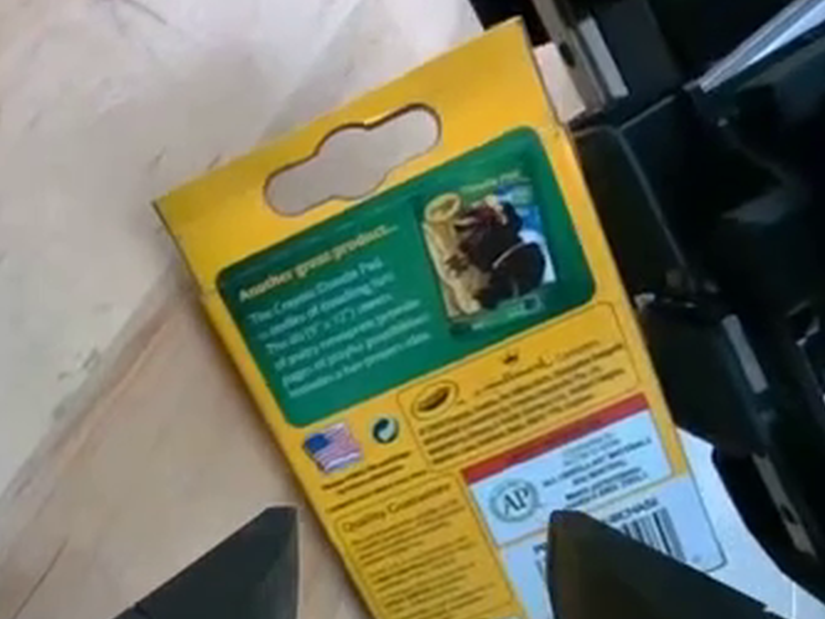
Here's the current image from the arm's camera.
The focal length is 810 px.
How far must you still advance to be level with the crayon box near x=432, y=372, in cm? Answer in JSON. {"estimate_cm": 4.7}
